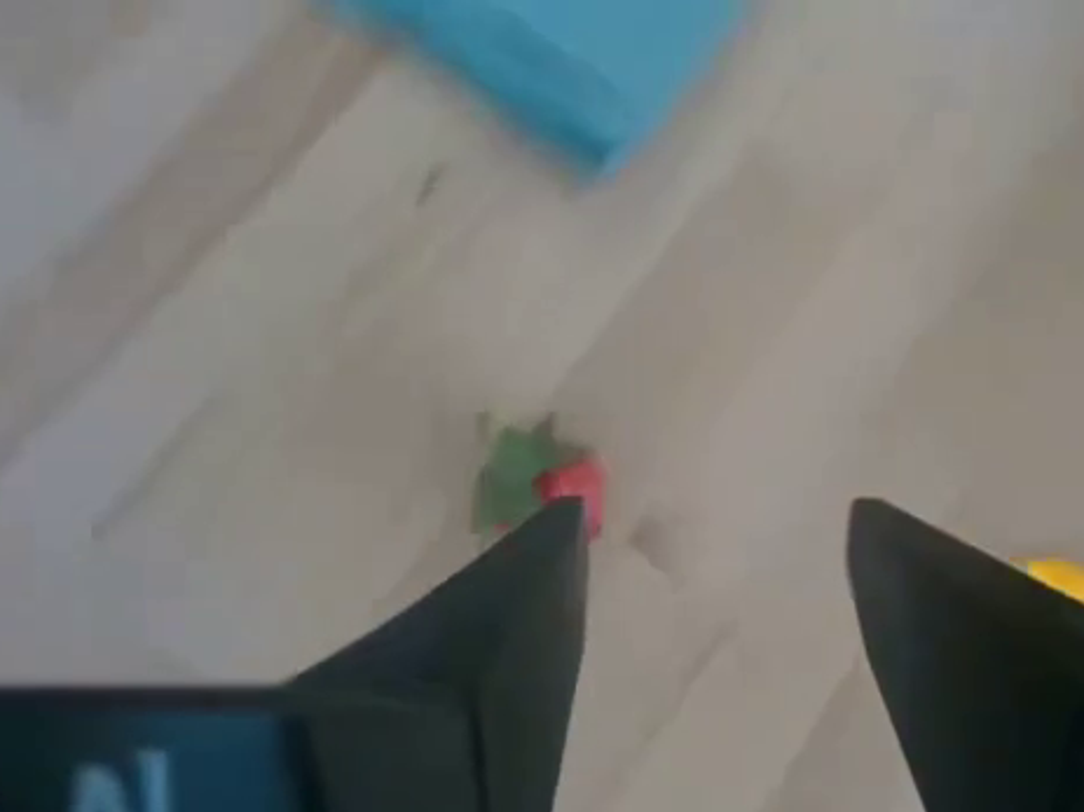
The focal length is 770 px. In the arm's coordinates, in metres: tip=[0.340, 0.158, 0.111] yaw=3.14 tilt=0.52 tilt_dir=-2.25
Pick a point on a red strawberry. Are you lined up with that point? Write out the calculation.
Red strawberry: pixel (544, 478)
Going straight down, the gripper lands at: (528, 502)
Error right in the image ≈ 0.003 m
Error up in the image ≈ 0.008 m
Image right, in the arm's axes = (cos(yaw), sin(yaw)) = (cos(3.14), sin(3.14)) = (-1.000, 0.002)
Image up, in the arm's axes = (-sin(yaw), cos(yaw)) = (-0.002, -1.000)
Move = error right × image right + error up × image up = 0.003 × (-1.000, 0.002) + 0.008 × (-0.002, -1.000) = (-0.003, -0.008) m
Goal = tip + move = (0.340, 0.158) + (-0.003, -0.008) = (0.337, 0.150) m
Distance to move = √((-0.003)² + (-0.008)²) = 0.009 m
Lined up (within 0.02 m)? 0.009 < 0.02, so yes
